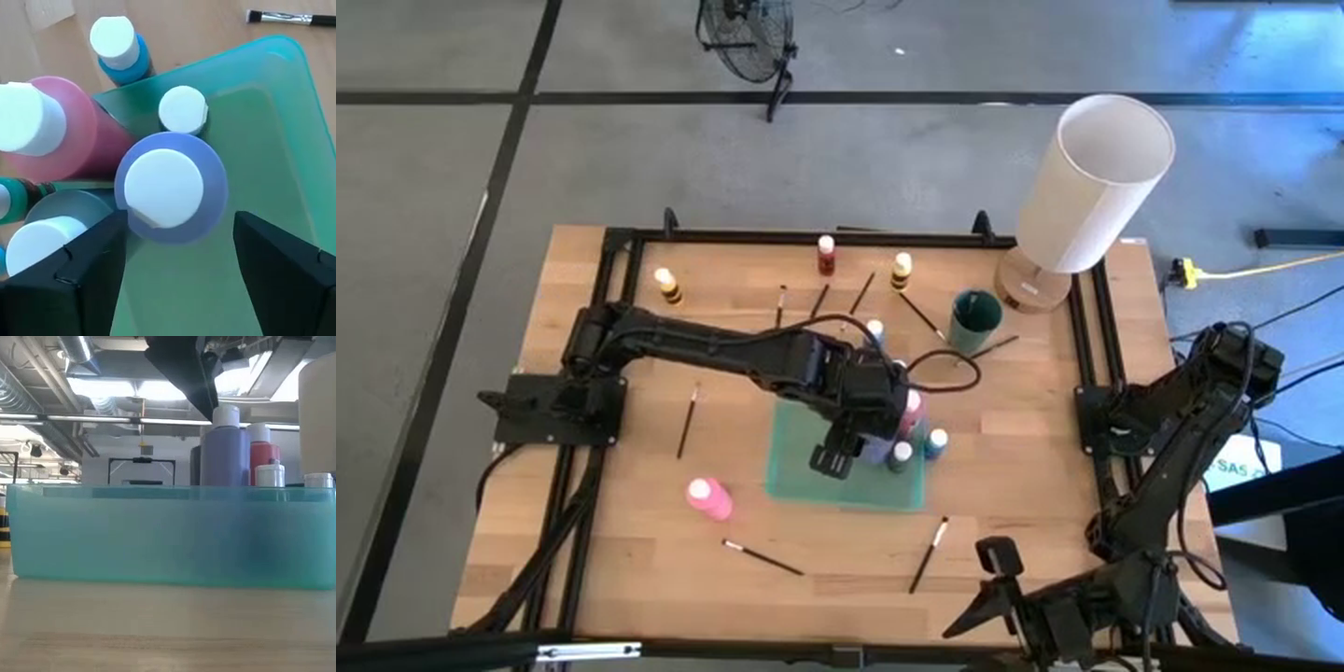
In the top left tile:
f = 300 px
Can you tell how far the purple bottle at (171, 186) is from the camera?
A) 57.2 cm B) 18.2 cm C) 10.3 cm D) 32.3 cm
C) 10.3 cm

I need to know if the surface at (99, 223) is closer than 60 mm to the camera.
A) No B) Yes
A) No

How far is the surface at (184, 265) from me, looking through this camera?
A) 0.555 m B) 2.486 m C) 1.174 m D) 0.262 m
D) 0.262 m

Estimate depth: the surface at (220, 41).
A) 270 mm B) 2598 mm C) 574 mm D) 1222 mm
A) 270 mm

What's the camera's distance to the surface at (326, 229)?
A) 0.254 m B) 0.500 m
A) 0.254 m

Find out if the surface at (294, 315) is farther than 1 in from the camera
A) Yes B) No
A) Yes

